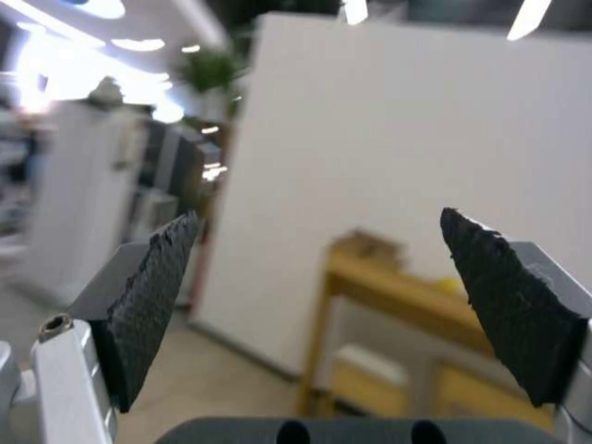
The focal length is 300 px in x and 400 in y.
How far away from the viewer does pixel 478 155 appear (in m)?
1.882

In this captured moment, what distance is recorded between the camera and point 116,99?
201.6cm

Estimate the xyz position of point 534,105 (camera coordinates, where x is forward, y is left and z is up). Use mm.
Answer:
(1812, -1434, 520)

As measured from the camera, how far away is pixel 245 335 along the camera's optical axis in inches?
87.72

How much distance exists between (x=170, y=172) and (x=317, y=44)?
67.70 inches

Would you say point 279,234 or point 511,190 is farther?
point 279,234

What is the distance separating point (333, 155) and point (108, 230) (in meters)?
1.622

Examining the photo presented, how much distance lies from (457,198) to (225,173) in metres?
1.677

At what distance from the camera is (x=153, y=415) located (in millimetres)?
1307

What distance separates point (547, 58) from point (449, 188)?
787mm

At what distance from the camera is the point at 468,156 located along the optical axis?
189.5 cm

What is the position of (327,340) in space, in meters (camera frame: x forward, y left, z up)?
(2.075, -0.210, -0.618)

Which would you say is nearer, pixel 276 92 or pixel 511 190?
pixel 511 190

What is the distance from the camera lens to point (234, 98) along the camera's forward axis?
3.004m

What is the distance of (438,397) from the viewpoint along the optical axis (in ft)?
5.226

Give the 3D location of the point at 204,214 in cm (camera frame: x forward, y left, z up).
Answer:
(279.4, 86.2, 4.5)

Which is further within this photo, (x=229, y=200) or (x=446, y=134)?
(x=229, y=200)

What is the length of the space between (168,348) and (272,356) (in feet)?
2.276

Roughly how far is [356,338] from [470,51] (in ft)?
5.197

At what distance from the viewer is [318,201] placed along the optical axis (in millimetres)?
2163

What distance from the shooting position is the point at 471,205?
186.5 centimetres
